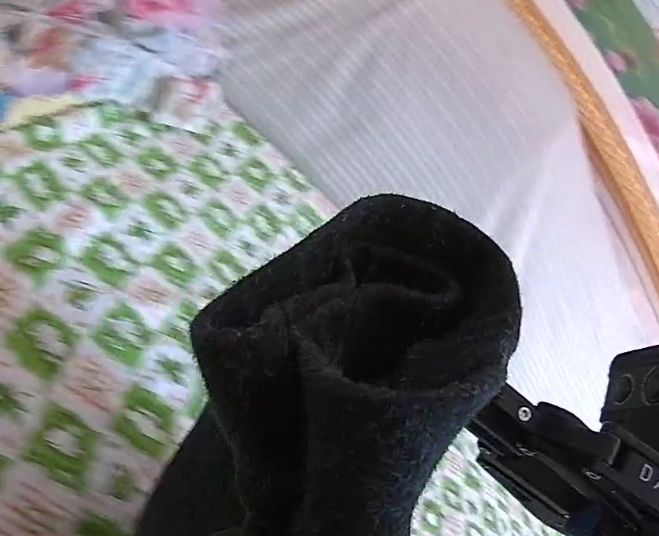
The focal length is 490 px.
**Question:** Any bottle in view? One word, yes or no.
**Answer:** No

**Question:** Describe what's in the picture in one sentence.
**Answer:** A bunched-up piece of black fabric in front of a green-and-white checked sheet, with a white striped fabric panel with gold trim behind it and black mechanical hardware at the right edge.

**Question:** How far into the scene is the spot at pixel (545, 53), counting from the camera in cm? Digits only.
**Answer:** 61.9

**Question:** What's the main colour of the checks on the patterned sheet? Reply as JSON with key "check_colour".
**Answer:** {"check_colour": "green"}

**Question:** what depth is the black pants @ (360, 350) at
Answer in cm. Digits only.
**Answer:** 9.1

